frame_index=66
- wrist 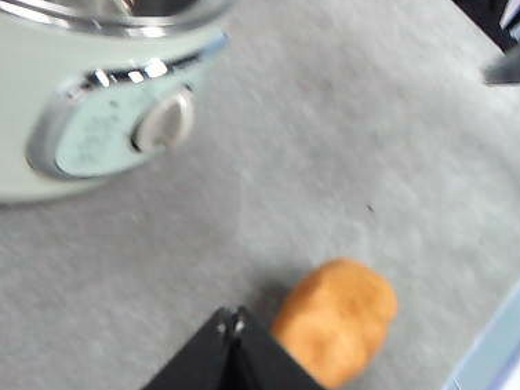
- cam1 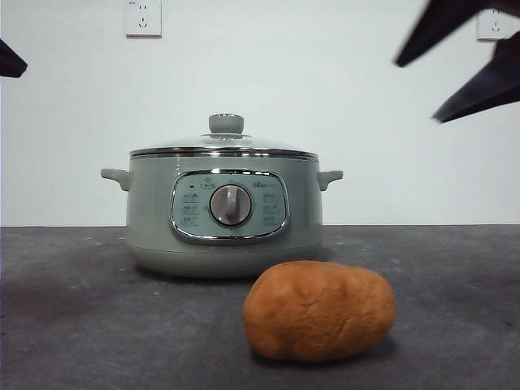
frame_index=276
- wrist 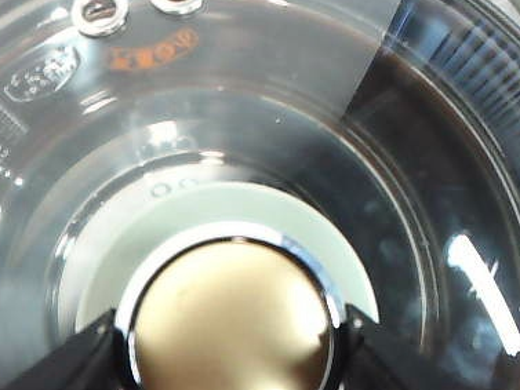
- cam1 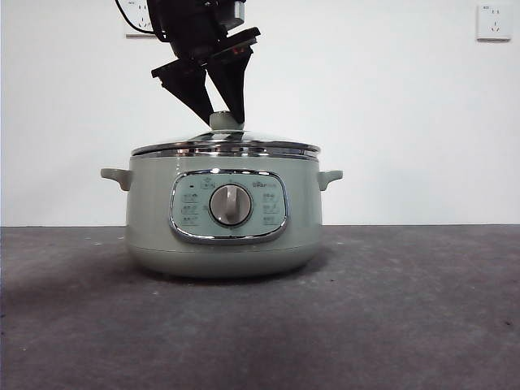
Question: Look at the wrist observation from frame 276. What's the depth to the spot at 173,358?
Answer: 4.5 in

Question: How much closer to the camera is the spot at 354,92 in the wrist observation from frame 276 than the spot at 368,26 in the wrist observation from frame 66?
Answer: 21.0 in

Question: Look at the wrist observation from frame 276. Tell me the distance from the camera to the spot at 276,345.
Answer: 4.6 in

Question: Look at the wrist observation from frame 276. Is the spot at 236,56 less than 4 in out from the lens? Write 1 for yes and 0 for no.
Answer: 0

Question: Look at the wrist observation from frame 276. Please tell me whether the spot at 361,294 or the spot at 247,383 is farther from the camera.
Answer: the spot at 361,294

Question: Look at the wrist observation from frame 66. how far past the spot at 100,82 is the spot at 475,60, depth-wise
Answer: 22.7 in

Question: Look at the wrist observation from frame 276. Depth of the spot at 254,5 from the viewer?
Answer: 7.3 in

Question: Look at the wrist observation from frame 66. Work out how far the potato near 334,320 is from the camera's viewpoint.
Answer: 13.7 in

